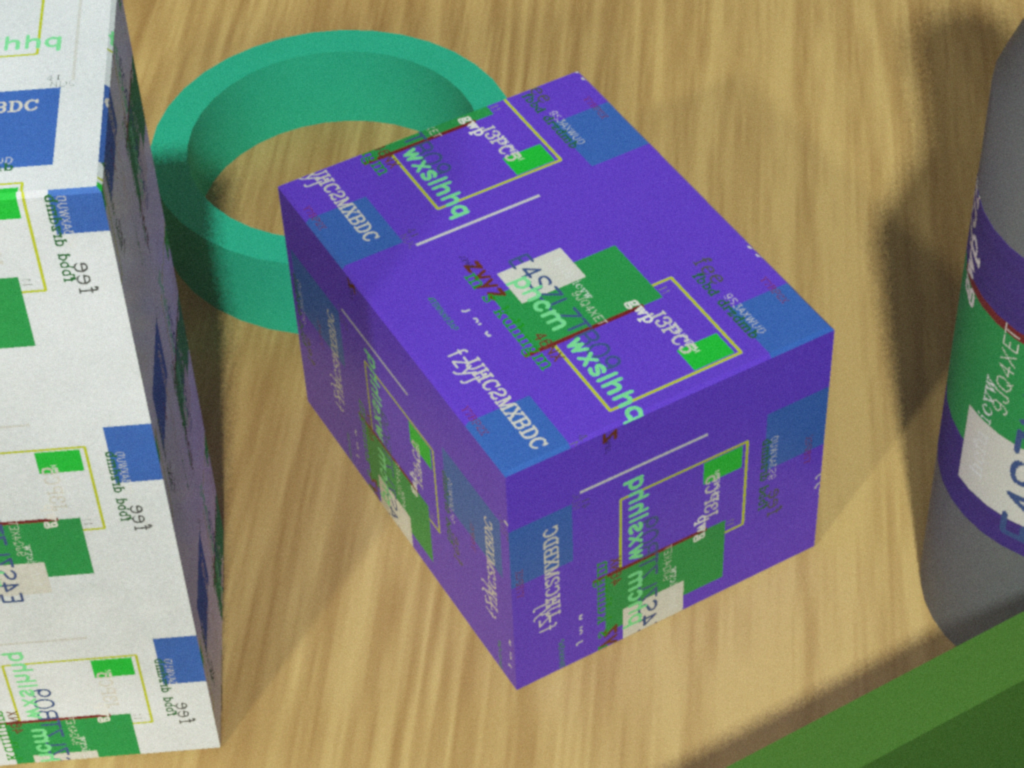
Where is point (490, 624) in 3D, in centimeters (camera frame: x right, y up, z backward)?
(-0.5, -5.2, -48.8)

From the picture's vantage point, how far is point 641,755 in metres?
0.478

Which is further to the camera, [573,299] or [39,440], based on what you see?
[573,299]

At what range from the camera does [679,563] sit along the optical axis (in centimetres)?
49.2

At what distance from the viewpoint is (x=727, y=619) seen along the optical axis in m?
0.503

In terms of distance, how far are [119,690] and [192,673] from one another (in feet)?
0.052

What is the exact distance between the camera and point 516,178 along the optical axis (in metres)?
0.503

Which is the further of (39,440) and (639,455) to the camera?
(639,455)

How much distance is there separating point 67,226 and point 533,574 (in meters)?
0.136

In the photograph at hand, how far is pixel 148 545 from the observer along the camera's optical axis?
434 millimetres

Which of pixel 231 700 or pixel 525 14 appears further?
pixel 525 14

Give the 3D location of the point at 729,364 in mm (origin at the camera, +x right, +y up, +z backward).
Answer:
(44, 4, -460)

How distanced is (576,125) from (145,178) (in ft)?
0.397

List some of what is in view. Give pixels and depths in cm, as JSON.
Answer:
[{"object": "box", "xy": [558, 371], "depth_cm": 46.0}]

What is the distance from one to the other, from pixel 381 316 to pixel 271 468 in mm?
80

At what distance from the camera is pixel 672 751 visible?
478 mm

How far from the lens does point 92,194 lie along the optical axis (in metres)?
0.372

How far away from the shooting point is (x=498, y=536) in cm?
46.0
